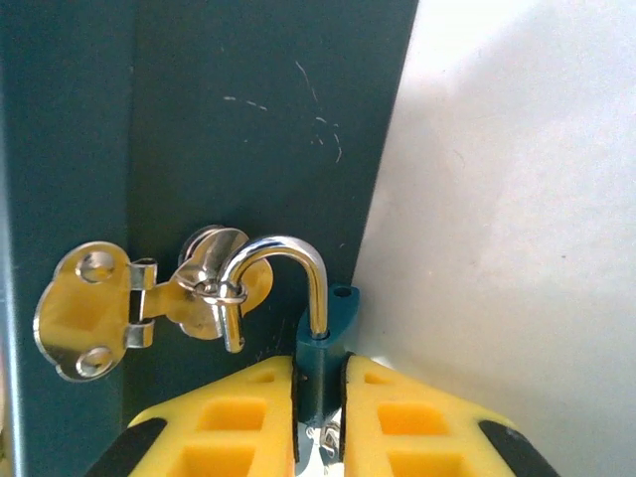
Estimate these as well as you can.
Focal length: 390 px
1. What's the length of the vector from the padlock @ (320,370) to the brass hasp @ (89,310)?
Roughly 4.4 centimeters
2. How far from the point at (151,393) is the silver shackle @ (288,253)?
Roughly 3.9 centimeters
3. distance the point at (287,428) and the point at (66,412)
Roughly 3.9 centimeters
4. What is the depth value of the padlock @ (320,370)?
Roughly 7.9 centimeters
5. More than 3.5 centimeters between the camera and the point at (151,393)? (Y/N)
Y
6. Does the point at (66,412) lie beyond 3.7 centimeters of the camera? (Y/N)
Y
